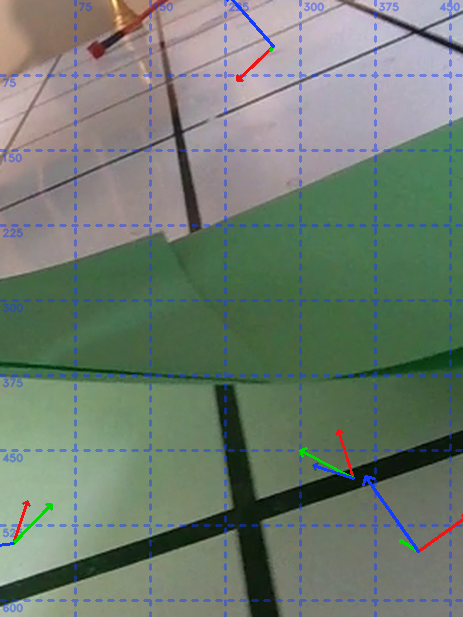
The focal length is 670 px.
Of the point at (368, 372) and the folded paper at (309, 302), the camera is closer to the point at (368, 372).
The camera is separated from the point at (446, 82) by 208 millimeters.
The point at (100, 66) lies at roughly 477 millimeters from the camera.
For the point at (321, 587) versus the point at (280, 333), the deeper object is the point at (280, 333).
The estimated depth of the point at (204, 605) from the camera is 89 millimeters.
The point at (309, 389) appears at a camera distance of 117 millimeters.
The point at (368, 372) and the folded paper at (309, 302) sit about 29 millimeters from each other.
